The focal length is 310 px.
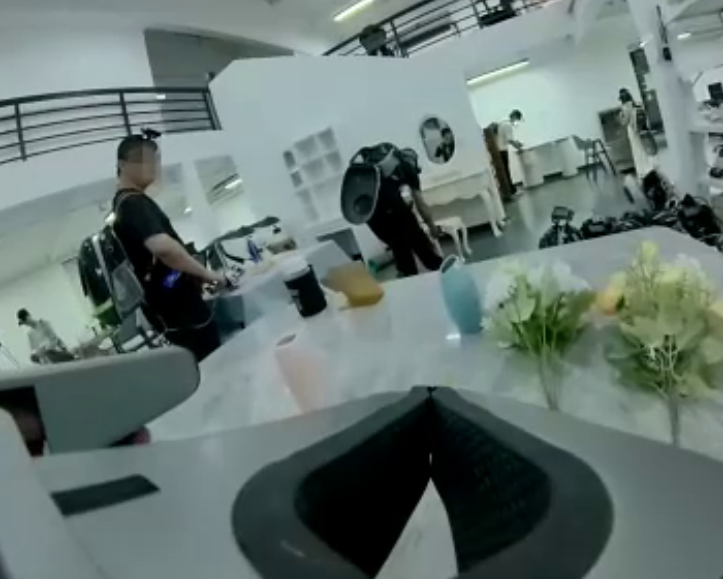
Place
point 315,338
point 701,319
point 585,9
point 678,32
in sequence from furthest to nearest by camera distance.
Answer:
1. point 585,9
2. point 678,32
3. point 315,338
4. point 701,319

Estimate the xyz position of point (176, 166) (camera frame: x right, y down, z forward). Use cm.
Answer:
(-281.7, -170.0, 426.3)

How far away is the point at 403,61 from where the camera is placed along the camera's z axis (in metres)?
3.183

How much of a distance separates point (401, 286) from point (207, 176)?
5.223 metres

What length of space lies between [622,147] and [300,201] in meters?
5.023

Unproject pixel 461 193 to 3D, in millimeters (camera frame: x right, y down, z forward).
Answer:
(1076, -1042, 3162)

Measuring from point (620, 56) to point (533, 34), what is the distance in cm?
158.4

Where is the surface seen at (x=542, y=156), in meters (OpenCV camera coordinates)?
(2.923, -2.161, 4.228)

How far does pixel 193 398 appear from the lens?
2.209ft

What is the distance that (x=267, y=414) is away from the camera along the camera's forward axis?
1.675ft

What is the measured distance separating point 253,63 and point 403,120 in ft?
8.580

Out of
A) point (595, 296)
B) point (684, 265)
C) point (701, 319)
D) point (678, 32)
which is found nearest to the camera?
point (701, 319)

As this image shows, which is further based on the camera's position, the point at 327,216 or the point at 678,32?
the point at 327,216

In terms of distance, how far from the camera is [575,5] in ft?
7.963

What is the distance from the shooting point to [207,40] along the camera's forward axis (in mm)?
4632

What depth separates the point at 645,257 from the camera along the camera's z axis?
0.260 m

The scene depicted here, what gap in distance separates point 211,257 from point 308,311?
3.627m

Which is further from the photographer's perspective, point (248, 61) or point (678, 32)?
point (248, 61)

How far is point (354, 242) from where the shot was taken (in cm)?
402.4

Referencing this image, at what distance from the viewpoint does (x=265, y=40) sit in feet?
16.872

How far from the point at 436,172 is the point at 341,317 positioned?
318.6cm

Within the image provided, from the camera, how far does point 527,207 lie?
3.723m
